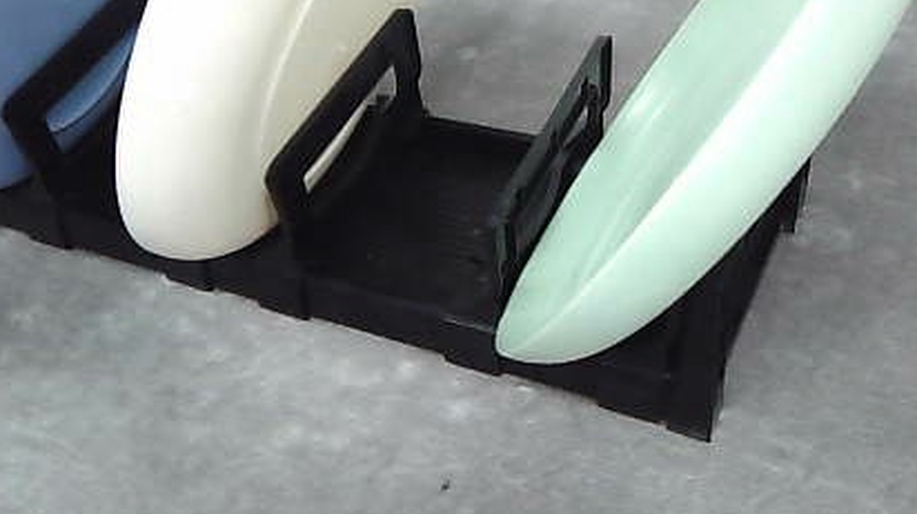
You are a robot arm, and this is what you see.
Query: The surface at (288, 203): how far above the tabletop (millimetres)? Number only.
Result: 60
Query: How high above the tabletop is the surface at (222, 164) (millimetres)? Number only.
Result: 99
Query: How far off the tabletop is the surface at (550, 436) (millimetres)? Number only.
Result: 0
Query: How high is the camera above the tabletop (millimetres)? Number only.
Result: 306
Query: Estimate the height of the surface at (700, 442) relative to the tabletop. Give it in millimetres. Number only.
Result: 0
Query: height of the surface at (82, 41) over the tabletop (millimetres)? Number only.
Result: 72
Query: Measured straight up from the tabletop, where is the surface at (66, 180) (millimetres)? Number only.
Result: 28
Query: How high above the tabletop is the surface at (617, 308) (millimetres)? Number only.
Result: 101
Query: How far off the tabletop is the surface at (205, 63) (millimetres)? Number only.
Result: 136
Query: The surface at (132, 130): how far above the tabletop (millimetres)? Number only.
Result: 120
